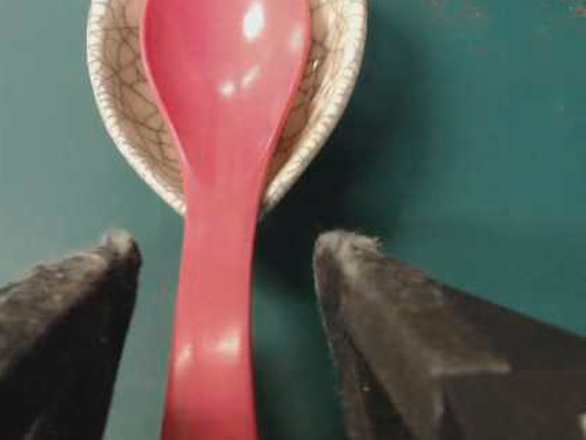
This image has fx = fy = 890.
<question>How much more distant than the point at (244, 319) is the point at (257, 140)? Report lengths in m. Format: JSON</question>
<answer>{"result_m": 0.030}</answer>
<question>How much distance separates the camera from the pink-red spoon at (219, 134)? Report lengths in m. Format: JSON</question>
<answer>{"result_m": 0.178}</answer>
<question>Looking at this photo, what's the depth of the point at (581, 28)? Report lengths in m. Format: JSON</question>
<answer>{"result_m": 0.214}</answer>
